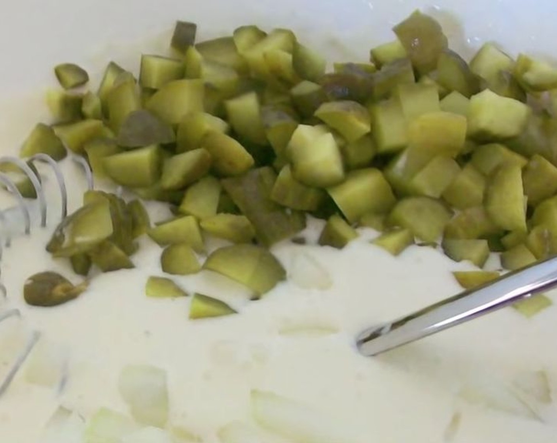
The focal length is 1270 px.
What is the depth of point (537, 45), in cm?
28.3
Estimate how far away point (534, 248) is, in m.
0.25
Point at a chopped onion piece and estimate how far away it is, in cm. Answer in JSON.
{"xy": [145, 393], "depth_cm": 22.5}
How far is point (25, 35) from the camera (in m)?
0.27
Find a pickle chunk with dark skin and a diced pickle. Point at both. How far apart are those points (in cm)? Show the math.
Pickle chunk with dark skin: pixel (50, 290), depth ≈ 23.8 cm
Diced pickle: pixel (263, 206), depth ≈ 25.2 cm
Offset in the image plane ≈ 4.3 cm
Depth offset = 25.2 - 23.8 = 1.4 cm
Total distance = √(offset in the image plane² + depth offset²) = √(4.3² + 1.4²) = 4.5 cm
